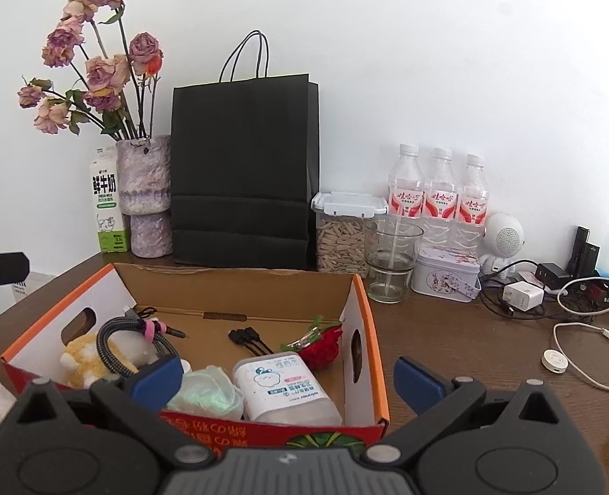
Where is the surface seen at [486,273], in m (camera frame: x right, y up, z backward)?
(0.336, -0.040, -0.535)

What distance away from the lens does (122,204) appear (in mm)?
564

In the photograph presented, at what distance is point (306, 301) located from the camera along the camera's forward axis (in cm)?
39.7

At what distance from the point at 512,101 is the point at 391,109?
0.245 metres

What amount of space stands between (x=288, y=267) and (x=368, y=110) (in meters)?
0.317

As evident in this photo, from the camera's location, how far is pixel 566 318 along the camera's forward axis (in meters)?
0.412

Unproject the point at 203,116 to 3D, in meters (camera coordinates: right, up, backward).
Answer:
(-0.167, 0.225, -0.503)

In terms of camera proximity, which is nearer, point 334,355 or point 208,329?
point 334,355

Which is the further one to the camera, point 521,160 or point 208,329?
point 521,160

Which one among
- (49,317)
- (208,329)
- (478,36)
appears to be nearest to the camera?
(49,317)

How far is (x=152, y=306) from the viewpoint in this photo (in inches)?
16.21

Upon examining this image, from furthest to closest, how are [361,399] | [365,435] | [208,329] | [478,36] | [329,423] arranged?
[478,36] > [208,329] > [361,399] > [329,423] > [365,435]

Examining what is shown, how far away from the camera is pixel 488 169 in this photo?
1.746 feet

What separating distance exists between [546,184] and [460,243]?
9.42 inches

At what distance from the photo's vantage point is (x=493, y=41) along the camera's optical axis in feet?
1.470

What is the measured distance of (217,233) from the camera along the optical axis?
0.553 meters

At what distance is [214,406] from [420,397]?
0.152 metres

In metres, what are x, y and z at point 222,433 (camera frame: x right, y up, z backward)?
(-0.052, -0.117, -0.178)

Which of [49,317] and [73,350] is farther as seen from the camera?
[49,317]

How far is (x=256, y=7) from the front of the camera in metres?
0.512

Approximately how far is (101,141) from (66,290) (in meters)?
0.407

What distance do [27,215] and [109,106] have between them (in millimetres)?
701

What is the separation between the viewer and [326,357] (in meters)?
0.306
